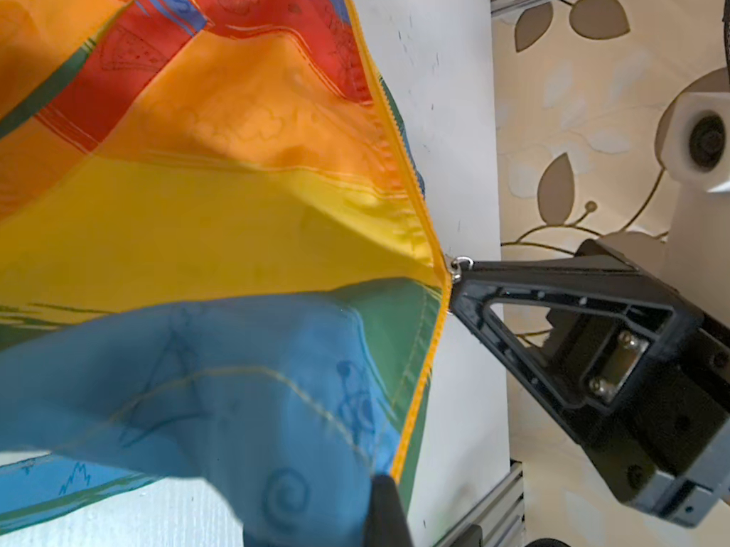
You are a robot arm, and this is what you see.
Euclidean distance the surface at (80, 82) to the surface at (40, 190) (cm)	4.4
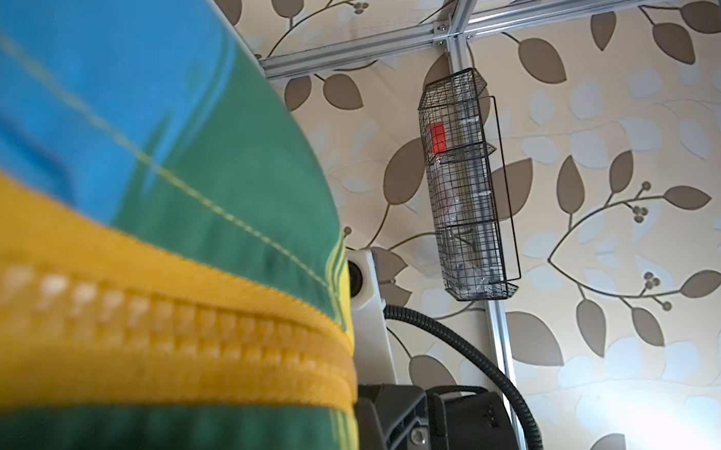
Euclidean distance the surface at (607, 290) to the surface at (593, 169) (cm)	23.1
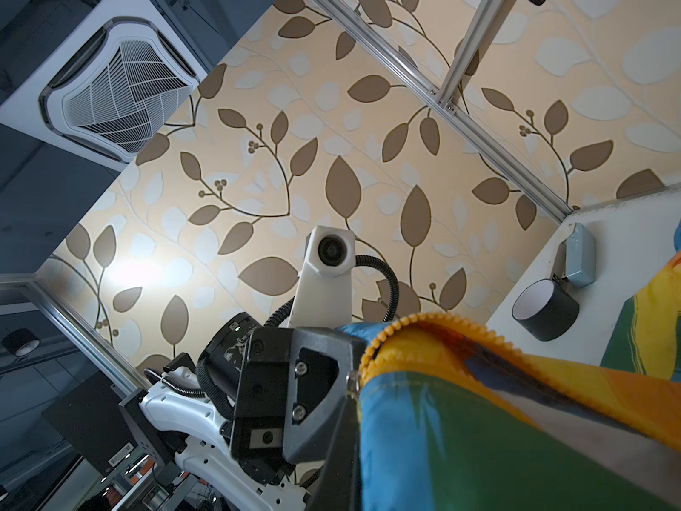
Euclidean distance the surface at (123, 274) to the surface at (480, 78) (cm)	97.3
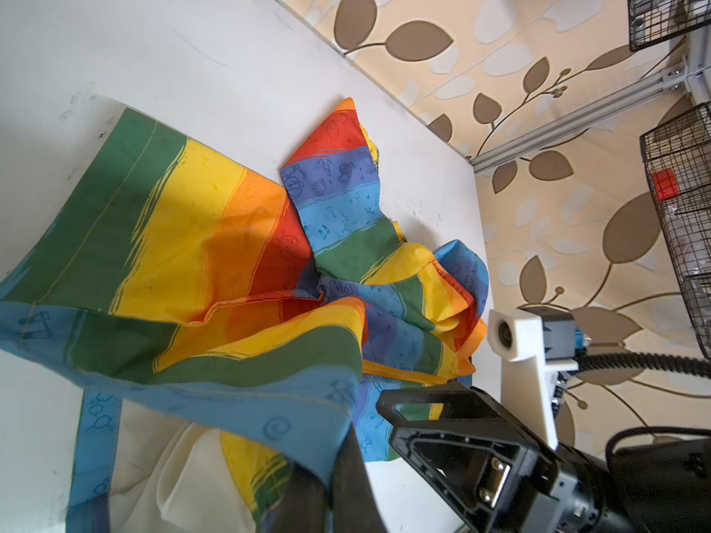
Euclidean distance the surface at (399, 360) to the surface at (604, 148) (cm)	70.7
